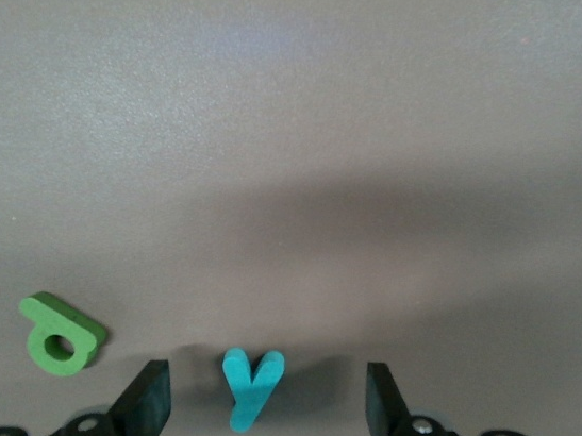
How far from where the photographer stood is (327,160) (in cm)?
15.2

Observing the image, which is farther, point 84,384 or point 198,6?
point 84,384

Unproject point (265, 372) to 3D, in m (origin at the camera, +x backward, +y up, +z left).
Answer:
(-0.158, -0.060, 0.010)

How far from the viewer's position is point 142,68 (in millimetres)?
149

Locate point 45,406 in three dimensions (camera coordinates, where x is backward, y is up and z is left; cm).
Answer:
(-17.1, -7.9, 10.3)

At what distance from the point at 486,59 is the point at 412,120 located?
0.033 meters

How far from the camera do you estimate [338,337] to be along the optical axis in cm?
16.3

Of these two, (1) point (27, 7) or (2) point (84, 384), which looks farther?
(2) point (84, 384)

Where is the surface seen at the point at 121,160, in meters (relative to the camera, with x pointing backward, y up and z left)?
(-0.154, 0.022, 0.063)

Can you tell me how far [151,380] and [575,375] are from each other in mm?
165

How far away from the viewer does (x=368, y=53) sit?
0.479ft

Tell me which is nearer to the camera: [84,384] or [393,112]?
[393,112]

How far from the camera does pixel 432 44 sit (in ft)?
0.476

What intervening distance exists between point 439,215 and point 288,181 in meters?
0.058

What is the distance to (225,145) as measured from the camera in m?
0.152

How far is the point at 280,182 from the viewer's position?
0.505ft

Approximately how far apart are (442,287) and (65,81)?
16.0 centimetres

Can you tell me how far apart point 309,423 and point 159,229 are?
0.101 meters

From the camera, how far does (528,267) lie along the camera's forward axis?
15.6cm

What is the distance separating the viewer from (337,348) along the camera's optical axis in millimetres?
163

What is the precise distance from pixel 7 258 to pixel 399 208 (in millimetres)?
153
